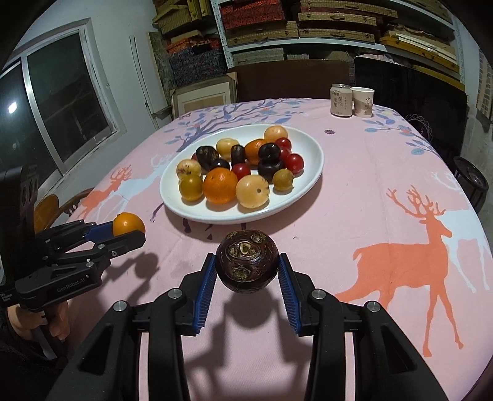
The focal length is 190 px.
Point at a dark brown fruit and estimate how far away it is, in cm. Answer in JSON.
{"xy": [246, 264], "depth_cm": 10.8}
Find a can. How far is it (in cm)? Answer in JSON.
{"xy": [340, 100], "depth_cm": 40.7}
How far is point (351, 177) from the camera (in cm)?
25.7
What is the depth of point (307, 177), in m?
0.250
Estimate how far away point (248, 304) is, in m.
0.161
